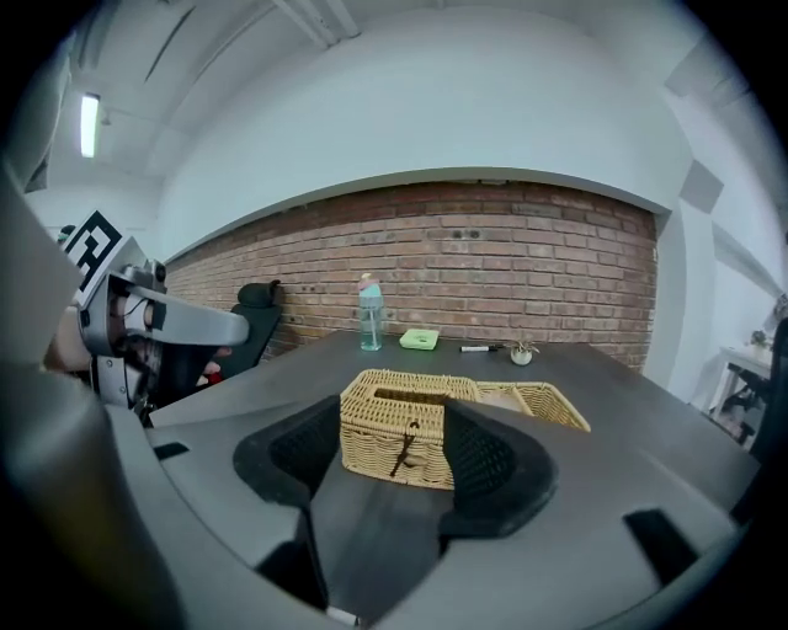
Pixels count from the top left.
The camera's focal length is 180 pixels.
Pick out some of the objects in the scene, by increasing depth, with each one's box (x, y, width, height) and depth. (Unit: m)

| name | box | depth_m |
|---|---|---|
| wicker basket | [340, 369, 250, 121] | 0.171 |
| small potted plant | [510, 341, 29, 24] | 0.479 |
| clear blue water bottle | [358, 273, 25, 78] | 0.628 |
| green plastic box | [399, 329, 39, 22] | 0.685 |
| black office chair | [215, 279, 67, 100] | 0.901 |

